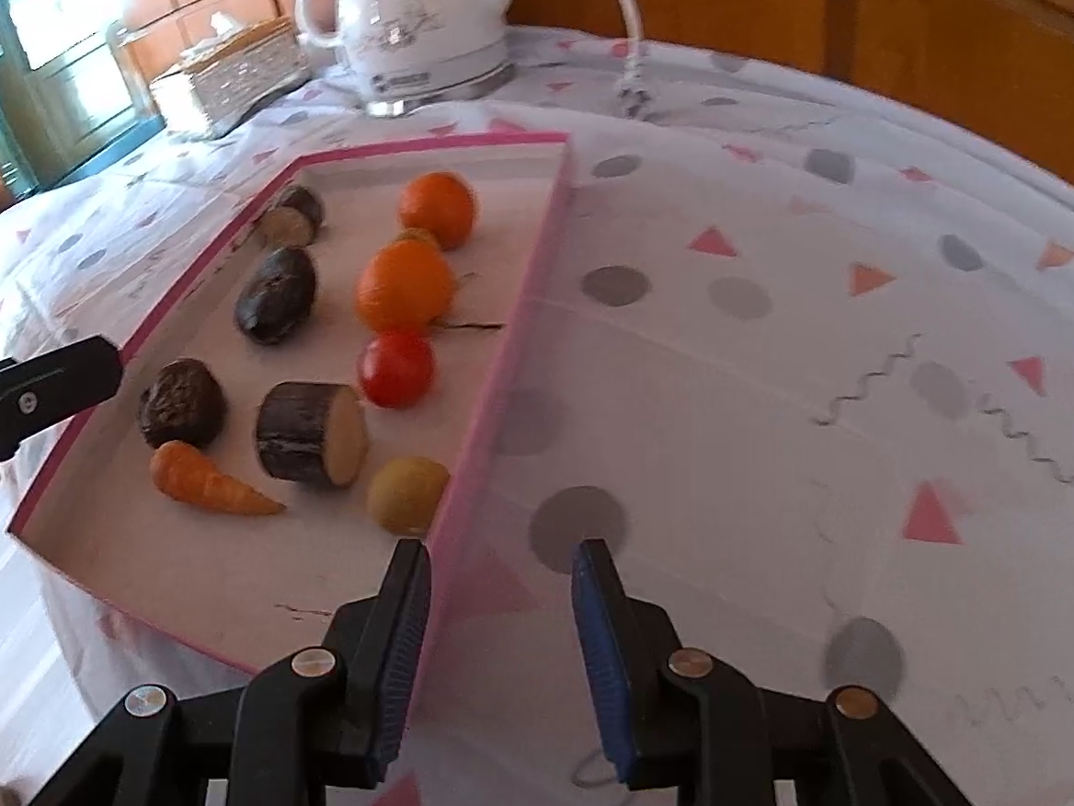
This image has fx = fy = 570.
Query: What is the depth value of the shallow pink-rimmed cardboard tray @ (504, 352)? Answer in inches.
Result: Approximately 7.4 inches.
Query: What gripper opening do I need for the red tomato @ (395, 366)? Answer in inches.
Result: Best guess: 1.1 inches.
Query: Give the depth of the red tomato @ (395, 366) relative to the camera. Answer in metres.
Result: Looks like 0.201 metres.
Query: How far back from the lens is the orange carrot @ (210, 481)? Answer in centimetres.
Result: It's about 18.6 centimetres away.
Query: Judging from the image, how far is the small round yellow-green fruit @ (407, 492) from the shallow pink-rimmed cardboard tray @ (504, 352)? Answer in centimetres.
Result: approx 5.7 centimetres
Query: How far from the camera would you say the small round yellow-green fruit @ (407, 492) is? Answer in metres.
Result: 0.162 metres.
